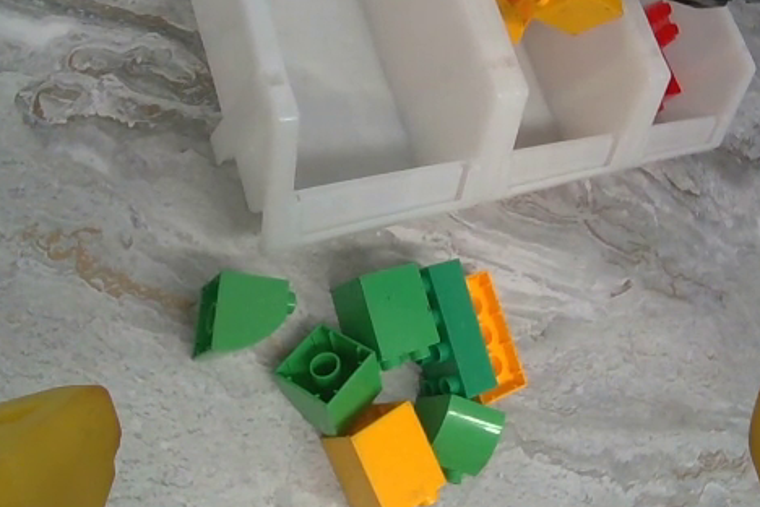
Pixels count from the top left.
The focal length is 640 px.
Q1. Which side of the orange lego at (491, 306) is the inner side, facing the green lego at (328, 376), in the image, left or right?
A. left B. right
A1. A

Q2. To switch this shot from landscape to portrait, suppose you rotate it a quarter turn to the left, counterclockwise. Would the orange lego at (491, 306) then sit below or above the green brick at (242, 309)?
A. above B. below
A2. A

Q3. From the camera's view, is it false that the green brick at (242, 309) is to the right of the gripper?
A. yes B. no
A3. A

